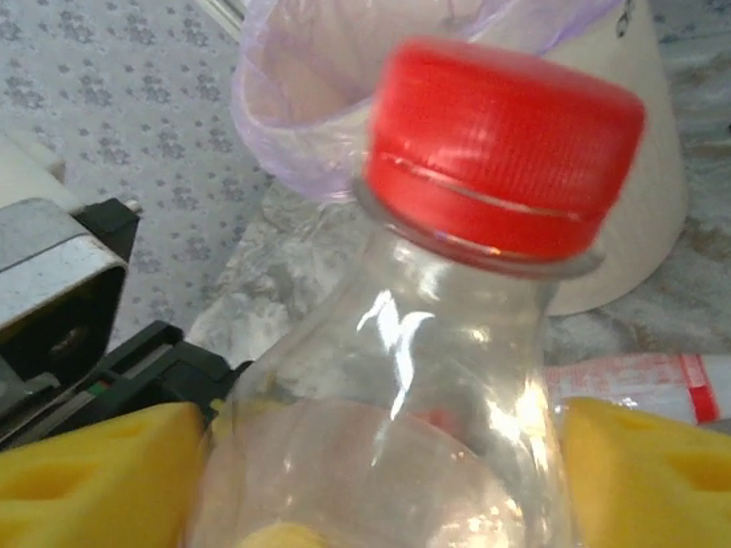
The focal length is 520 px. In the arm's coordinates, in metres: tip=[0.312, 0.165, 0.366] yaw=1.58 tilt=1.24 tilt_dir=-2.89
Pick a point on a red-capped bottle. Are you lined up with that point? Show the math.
Red-capped bottle: at (392, 425)
Spot straight below the gripper: (380, 426)
Offset right in the picture ≈ 0.006 m
Offset up in the picture ≈ -0.003 m
Picture right, in the arm's axes = (cos(yaw), sin(yaw)) = (cos(1.58), sin(1.58)) = (-0.009, 1.000)
Picture up, in the arm's axes = (-sin(yaw), cos(yaw)) = (-1.000, -0.009)
Move = offset right × picture right + offset up × picture up = 0.006 × (-0.009, 1.000) + (-0.003) × (-1.000, -0.009) = (0.003, 0.006) m
New position = tip + move = (0.312, 0.165) + (0.003, 0.006) = (0.315, 0.171) m
Length of the move = √(0.003² + 0.006²) = 0.007 m
Lined up (within 0.02 m)? 0.007 < 0.02, so yes
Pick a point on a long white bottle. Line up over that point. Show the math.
Long white bottle: at (698, 389)
Spot straight below the gripper: (380, 426)
Offset right in the picture ≈ 0.039 m
Offset up in the picture ≈ 0.102 m
Picture right, in the arm's axes = (cos(yaw), sin(yaw)) = (cos(1.58), sin(1.58)) = (-0.009, 1.000)
Picture up, in the arm's axes = (-sin(yaw), cos(yaw)) = (-1.000, -0.009)
Move = offset right × picture right + offset up × picture up = 0.039 × (-0.009, 1.000) + 0.102 × (-1.000, -0.009) = (-0.102, 0.038) m
New position = tip + move = (0.312, 0.165) + (-0.102, 0.038) = (0.210, 0.203) m
Length of the move = √((-0.102)² + 0.038²) = 0.109 m
Lined up before the move (within 0.02 m)? 0.109 ≥ 0.02, so no
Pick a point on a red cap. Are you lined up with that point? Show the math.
Red cap: at (503, 150)
Spot straight below the gripper: (380, 426)
Offset right in the picture ≈ 0.040 m
Offset up in the picture ≈ 0.024 m
Picture right, in the arm's axes = (cos(yaw), sin(yaw)) = (cos(1.58), sin(1.58)) = (-0.009, 1.000)
Picture up, in the arm's axes = (-sin(yaw), cos(yaw)) = (-1.000, -0.009)
Move = offset right × picture right + offset up × picture up = 0.040 × (-0.009, 1.000) + 0.024 × (-1.000, -0.009) = (-0.024, 0.040) m
New position = tip + move = (0.312, 0.165) + (-0.024, 0.040) = (0.288, 0.205) m
Length of the move = √((-0.024)² + 0.040²) = 0.047 m
Lined up (within 0.02 m)? 0.047 ≥ 0.02, so no
